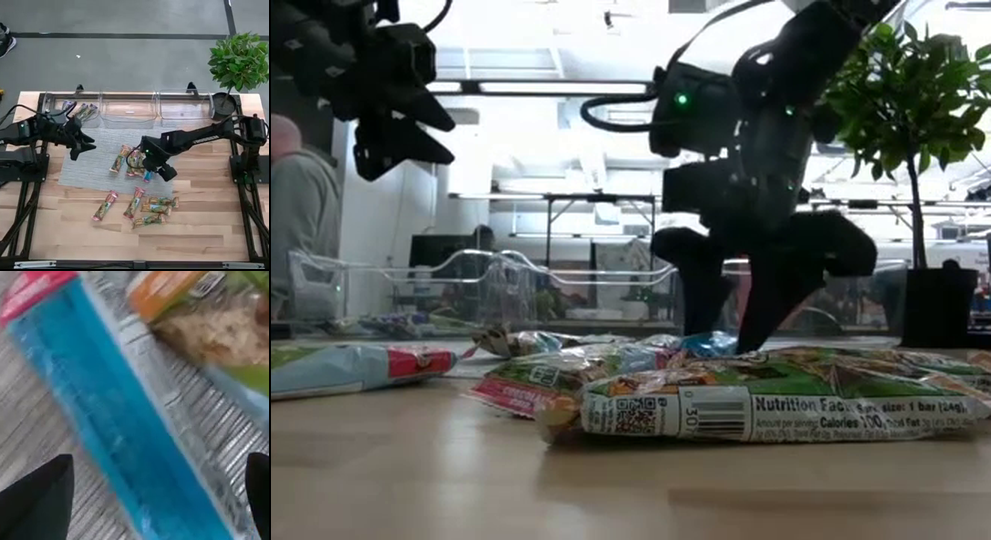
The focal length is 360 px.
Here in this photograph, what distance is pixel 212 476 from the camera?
104mm

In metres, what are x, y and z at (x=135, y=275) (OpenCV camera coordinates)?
(0.000, -0.042, 0.115)

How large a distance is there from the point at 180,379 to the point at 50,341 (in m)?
0.042

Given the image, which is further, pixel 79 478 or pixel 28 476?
pixel 79 478

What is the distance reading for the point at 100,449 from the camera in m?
0.099

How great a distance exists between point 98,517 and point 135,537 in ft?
0.046

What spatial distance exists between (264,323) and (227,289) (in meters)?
0.015

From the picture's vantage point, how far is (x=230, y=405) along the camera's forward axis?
0.377 ft

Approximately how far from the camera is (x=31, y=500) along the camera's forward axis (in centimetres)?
7.3

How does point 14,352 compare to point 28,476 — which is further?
point 14,352

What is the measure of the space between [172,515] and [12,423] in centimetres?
5.6

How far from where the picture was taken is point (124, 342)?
0.098 metres

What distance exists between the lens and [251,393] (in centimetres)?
10.6

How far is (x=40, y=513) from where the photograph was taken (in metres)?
0.075

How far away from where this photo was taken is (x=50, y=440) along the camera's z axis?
0.113 meters

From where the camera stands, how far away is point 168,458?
9.9cm

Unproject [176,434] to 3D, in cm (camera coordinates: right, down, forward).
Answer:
(1.2, 0.8, 10.1)

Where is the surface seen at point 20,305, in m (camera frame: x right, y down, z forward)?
(-0.033, -0.028, 0.101)

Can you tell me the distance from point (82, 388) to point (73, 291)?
0.087ft

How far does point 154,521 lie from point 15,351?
6.6 cm
